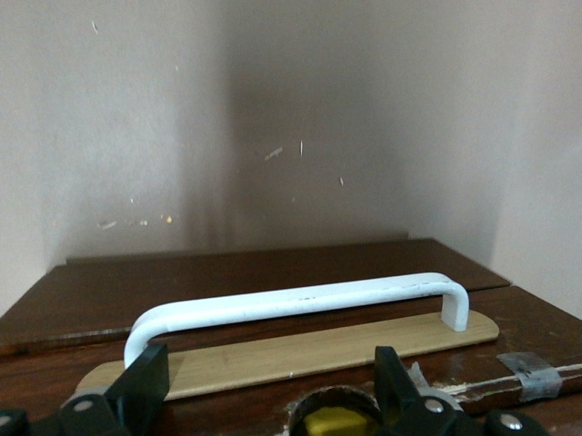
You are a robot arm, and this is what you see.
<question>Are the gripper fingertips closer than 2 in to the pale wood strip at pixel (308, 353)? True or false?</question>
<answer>true</answer>
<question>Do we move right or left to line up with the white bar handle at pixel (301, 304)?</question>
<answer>right</answer>
